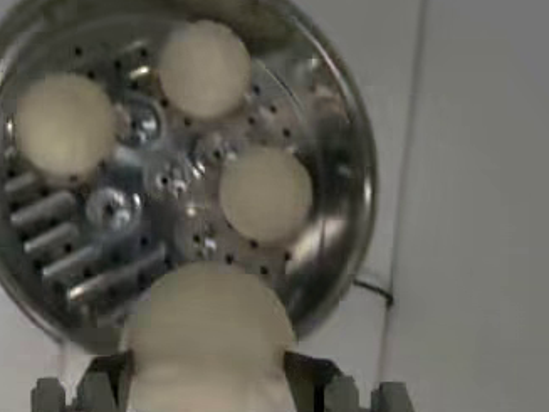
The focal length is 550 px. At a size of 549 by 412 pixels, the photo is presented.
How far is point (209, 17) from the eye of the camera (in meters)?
0.446

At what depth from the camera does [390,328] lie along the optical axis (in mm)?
648

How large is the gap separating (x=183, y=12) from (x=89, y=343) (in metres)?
0.272

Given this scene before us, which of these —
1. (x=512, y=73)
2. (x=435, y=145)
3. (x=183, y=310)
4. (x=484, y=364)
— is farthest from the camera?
(x=435, y=145)

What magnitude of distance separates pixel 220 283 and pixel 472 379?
36.5 cm

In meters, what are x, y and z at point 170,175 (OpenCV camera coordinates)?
(-0.083, -0.024, 0.430)

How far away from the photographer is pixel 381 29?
755mm

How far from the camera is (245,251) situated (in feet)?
1.445

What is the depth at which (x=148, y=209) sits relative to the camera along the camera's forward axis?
41.8 cm

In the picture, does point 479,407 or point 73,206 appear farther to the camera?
point 479,407

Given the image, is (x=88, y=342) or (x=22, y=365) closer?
(x=88, y=342)

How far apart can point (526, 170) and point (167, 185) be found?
13.12 inches

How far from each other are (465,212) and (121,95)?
37.0cm

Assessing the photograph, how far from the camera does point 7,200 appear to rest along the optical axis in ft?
1.229

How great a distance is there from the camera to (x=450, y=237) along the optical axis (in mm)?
611

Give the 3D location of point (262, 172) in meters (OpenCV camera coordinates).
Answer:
(-0.011, -0.025, 0.420)

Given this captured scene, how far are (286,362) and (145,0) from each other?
31.5 centimetres

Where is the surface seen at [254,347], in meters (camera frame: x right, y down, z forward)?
(-0.009, 0.059, 0.230)

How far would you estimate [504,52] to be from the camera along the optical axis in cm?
62.7

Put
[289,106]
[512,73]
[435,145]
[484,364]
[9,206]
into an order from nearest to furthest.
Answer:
[9,206] < [289,106] < [484,364] < [512,73] < [435,145]

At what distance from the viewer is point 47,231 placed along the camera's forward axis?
38.3cm

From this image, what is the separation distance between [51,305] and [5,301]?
7.08 inches

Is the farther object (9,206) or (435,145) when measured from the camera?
(435,145)
